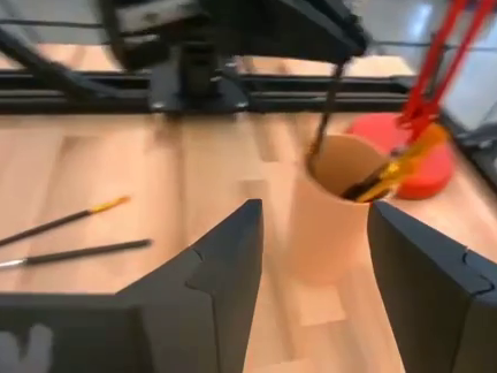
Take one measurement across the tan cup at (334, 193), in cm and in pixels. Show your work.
Real size ≈ 14.1 cm
Endpoints: (311, 282), (350, 135)
Size in pixels = √((350 - 311)² + (282 - 135)²) = 152 px
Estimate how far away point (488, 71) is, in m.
2.790
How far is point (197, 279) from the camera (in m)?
0.063
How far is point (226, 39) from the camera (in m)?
0.208
